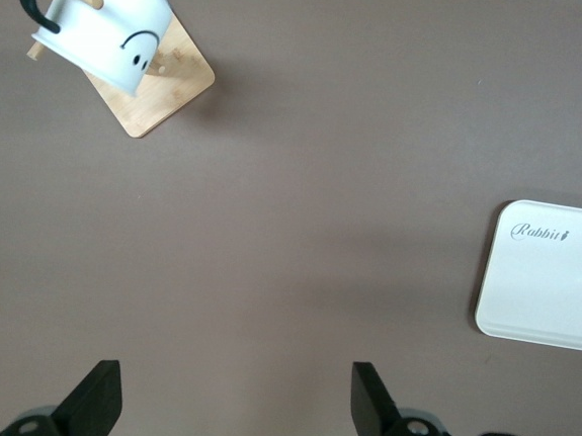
jaw tips to the cup forward along the gripper's axis (centimetres): 17
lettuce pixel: can't see any lettuce
